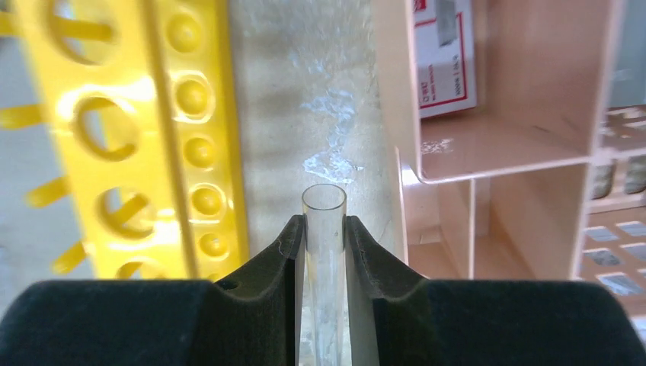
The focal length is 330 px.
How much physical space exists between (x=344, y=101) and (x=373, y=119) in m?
0.02

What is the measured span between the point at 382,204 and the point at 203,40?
142mm

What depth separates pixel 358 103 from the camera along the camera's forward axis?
7.71 inches

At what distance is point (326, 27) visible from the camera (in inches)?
7.09

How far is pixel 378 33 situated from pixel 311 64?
41mm

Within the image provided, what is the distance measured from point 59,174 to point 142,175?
0.15m

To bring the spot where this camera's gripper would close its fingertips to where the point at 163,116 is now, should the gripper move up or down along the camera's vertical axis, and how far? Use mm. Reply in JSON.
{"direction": "up", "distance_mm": 39}

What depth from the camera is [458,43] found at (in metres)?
0.17

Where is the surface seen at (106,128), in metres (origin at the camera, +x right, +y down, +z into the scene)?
(-0.128, -0.034, 0.187)

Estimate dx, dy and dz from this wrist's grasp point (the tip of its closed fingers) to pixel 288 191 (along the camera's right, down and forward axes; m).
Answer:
(-0.025, -0.013, 0.068)

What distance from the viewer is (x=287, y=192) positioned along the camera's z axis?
0.22 m

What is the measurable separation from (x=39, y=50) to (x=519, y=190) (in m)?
0.20

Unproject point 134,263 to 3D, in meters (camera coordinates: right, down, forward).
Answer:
(-0.077, 0.030, 0.130)

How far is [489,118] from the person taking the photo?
17.1cm

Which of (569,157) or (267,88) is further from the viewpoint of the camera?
(267,88)

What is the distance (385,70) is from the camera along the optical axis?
16.0cm

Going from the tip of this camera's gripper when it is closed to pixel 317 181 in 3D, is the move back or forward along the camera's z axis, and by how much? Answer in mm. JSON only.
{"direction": "forward", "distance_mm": 65}

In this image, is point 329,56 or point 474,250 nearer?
point 329,56

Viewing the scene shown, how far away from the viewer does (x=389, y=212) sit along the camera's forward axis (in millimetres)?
224

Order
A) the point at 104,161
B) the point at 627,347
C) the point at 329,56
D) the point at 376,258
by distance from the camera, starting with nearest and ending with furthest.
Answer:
the point at 627,347, the point at 376,258, the point at 104,161, the point at 329,56

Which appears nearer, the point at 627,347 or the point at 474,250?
the point at 627,347

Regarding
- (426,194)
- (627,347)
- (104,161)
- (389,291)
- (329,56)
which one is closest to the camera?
(627,347)

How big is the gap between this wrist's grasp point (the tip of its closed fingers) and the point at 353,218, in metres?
0.02

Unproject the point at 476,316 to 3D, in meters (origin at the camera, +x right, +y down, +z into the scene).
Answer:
(0.014, 0.013, 0.032)

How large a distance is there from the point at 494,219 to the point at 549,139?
0.283ft

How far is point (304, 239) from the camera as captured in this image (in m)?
0.13

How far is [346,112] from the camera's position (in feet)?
0.65
